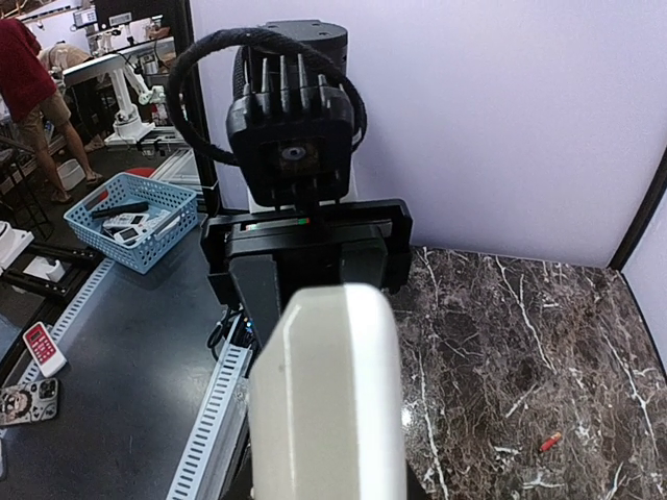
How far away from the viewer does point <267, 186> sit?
13.0 cm
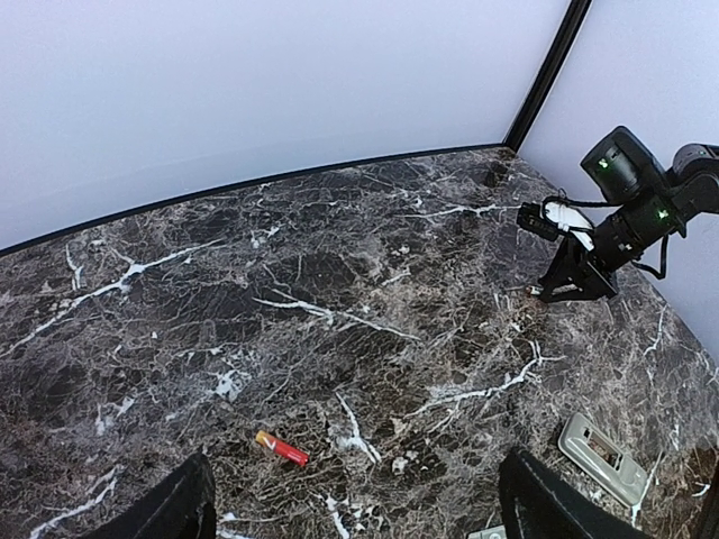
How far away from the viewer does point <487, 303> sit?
43.7 cm
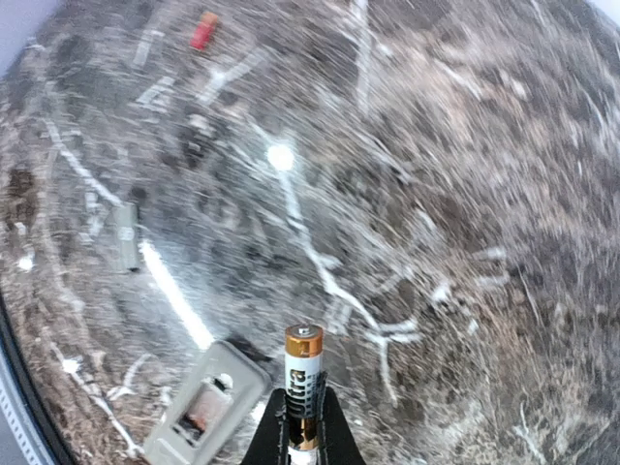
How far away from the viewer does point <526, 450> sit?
15.9 cm
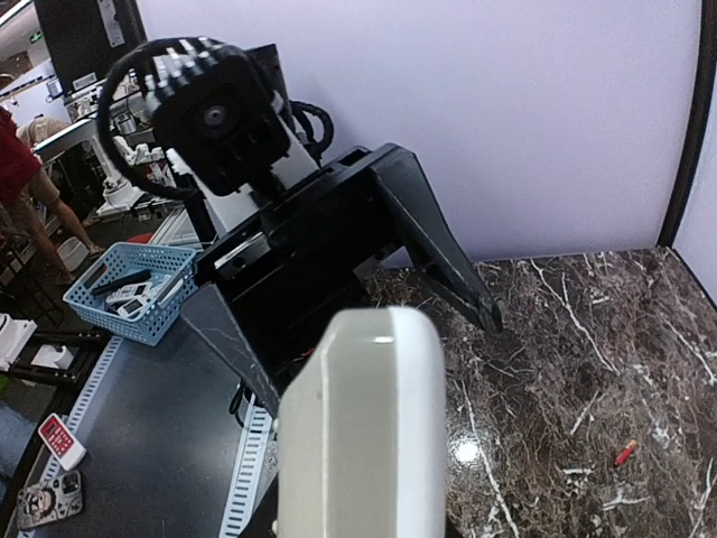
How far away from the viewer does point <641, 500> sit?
31.3 cm
